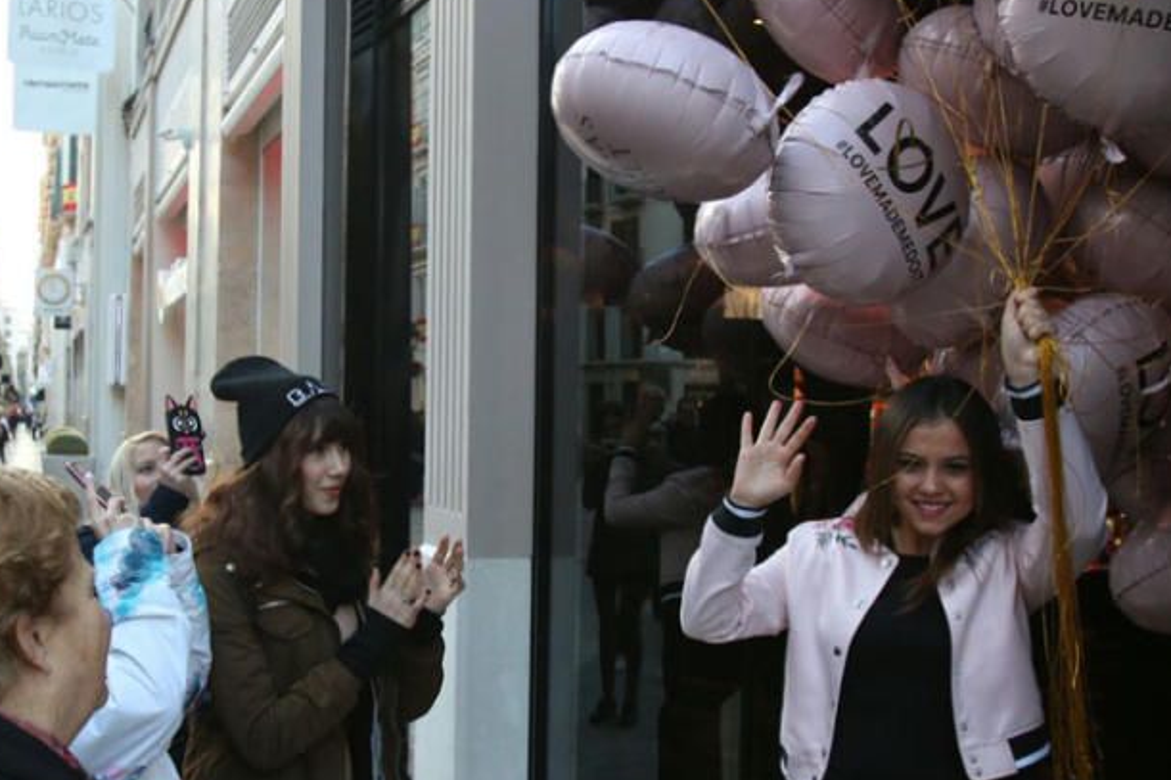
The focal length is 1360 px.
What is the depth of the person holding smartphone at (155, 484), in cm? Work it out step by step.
Opposite edges: (107, 476), (202, 476)
Actual size across the view ~ 24.6 cm
Size in the image = 202 - 107 = 95 px
Distance = focal length * actual size / size in the image = 1360 * 24.6 / 95 = 352.2 cm
